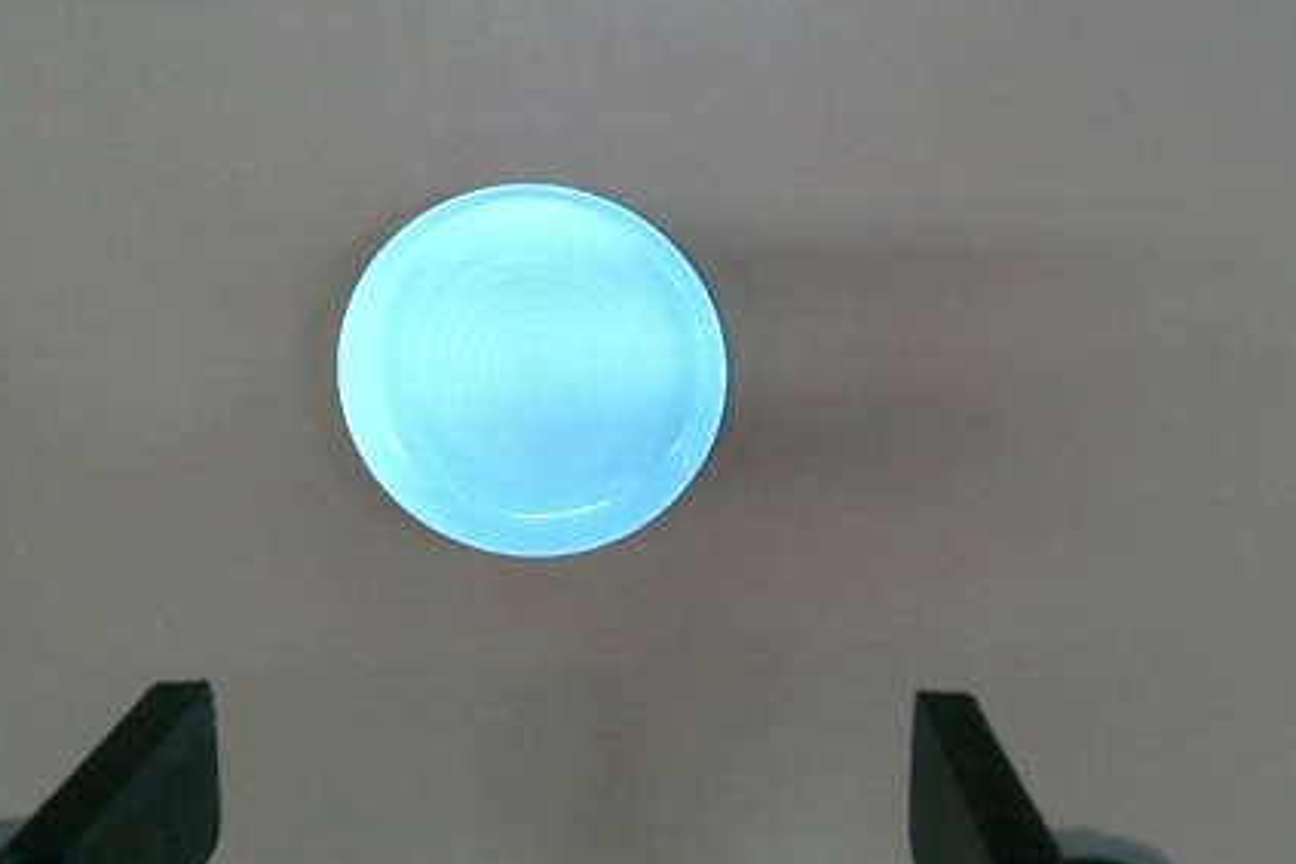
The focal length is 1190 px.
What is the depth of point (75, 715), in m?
0.619
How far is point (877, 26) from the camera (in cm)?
54.1
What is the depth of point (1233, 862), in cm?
63.7
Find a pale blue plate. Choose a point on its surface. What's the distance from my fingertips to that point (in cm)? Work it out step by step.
Where the fingertips would meet: pixel (576, 721), depth ≈ 16.4 cm
Pale blue plate: pixel (534, 360), depth ≈ 57.9 cm
Forward = object depth - fingertip depth = 57.9 - 16.4 = 41.5 cm
Right of the fingertips ≈ -4.8 cm
Down from the fingertips ≈ -2.5 cm
Straight-line distance = √(forward² + right² + down²) = √(41.5² + (-4.8)² + (-2.5)²) = 41.9 cm
